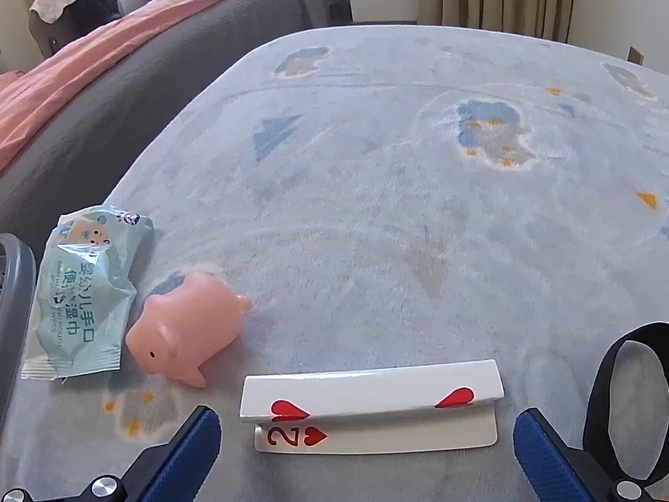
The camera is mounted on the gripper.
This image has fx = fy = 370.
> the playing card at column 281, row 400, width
~0.6 inches
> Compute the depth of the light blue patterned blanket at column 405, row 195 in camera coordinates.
~7.2 inches
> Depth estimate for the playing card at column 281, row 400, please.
~4.5 inches
